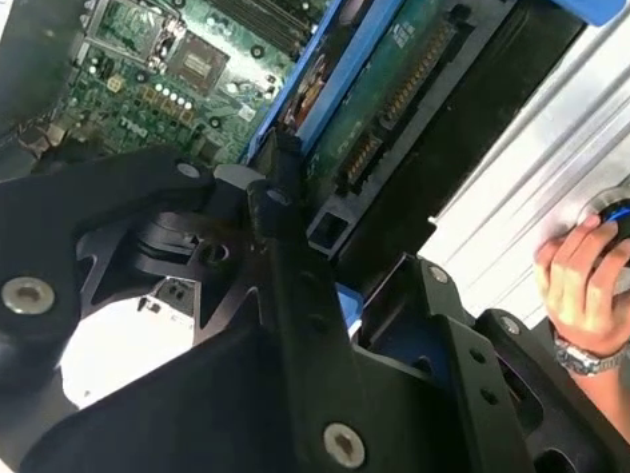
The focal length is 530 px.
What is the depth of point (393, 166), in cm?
12.4
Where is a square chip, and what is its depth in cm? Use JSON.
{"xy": [198, 63], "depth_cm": 45.1}
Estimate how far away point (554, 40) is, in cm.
10.7
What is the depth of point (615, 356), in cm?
54.2
